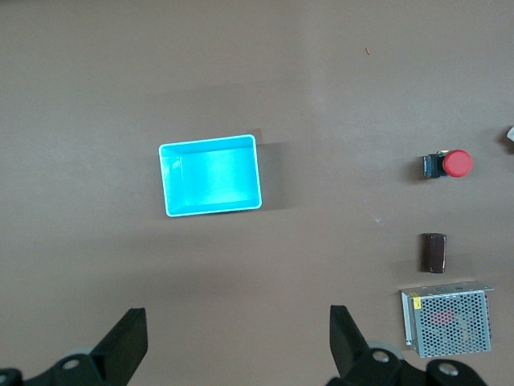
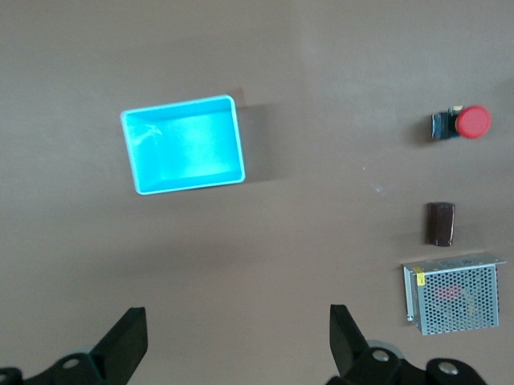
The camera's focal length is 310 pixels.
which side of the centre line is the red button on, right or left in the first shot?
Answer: right
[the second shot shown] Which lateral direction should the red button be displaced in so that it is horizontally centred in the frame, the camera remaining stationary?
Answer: left
